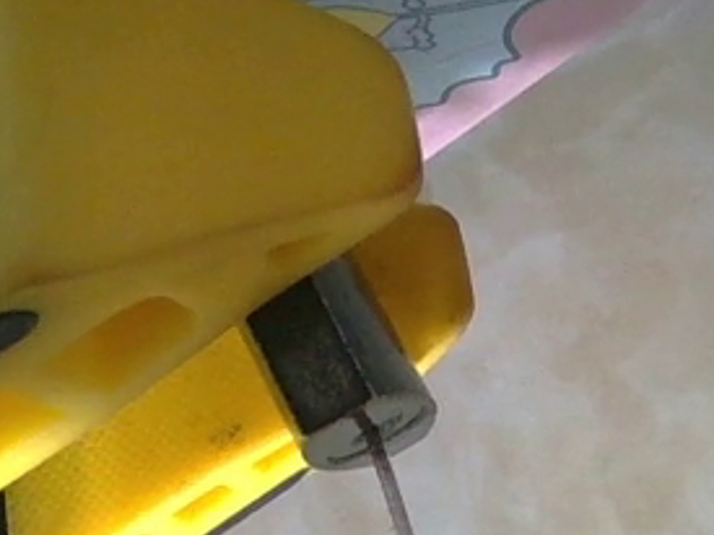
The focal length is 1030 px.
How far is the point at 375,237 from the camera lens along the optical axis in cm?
10.0

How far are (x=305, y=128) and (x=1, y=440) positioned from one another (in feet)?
0.11

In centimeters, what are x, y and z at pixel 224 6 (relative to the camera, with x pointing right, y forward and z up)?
(-1.0, 7.9, 2.0)

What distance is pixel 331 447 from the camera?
9.0 cm

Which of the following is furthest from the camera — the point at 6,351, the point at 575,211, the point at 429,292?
the point at 575,211

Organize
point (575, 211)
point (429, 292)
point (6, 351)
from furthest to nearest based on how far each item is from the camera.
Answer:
point (575, 211), point (429, 292), point (6, 351)

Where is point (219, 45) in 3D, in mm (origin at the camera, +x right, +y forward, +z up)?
(-10, 78, 16)

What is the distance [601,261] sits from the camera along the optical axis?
149 millimetres

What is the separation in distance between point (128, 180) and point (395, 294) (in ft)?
0.12

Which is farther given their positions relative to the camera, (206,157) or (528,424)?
(528,424)

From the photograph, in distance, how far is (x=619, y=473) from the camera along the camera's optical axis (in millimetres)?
144

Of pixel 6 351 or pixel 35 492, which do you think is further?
pixel 35 492

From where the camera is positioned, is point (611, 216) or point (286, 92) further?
point (611, 216)

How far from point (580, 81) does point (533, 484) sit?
0.06m

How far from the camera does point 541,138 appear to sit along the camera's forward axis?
0.530ft

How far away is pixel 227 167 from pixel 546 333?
9.2 cm

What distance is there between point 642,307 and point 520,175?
3.4 centimetres

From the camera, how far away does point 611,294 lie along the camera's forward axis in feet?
0.48

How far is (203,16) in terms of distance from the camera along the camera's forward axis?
7.8 cm

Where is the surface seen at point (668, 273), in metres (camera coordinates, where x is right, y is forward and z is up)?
(0.043, 0.138, -0.001)

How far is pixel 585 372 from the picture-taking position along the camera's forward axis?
150 mm

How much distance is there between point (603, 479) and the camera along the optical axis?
0.479 feet

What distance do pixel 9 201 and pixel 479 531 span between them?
12.0 cm
